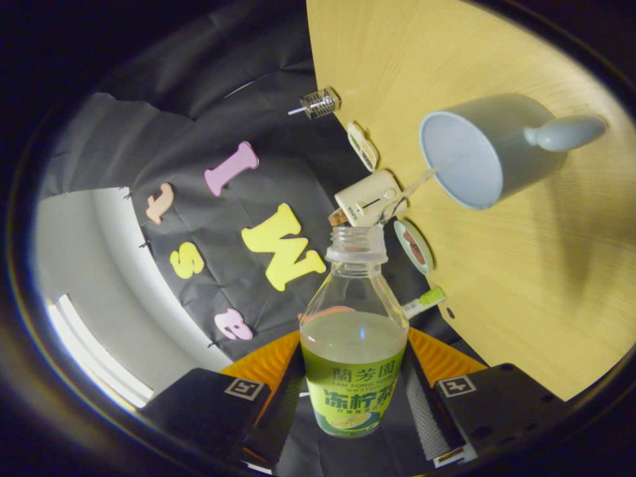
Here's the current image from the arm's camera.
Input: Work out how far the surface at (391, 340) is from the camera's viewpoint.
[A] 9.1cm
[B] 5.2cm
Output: [A]
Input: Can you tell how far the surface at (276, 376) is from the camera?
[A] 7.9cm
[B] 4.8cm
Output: [A]
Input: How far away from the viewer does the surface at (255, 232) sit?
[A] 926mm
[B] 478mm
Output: [A]
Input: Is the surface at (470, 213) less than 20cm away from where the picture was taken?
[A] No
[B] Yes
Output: [A]
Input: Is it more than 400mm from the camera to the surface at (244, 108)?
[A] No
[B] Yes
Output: [B]
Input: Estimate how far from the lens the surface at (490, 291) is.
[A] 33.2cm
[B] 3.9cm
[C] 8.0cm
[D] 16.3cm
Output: [A]
